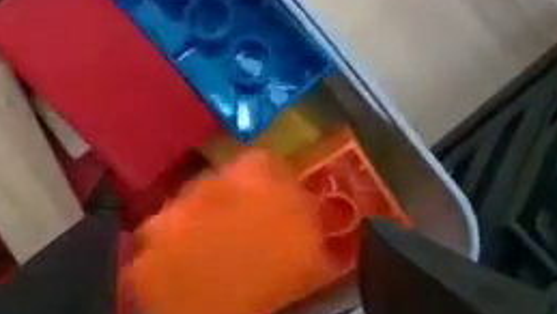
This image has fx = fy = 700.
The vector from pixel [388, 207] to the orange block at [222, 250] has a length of 0.045 m.
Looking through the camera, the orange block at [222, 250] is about 0.183 m away.
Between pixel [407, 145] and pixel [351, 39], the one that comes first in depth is pixel [407, 145].
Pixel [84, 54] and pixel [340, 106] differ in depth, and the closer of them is pixel [84, 54].
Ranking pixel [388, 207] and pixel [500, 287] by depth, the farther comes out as pixel [388, 207].
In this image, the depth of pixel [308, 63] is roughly 0.182 m.
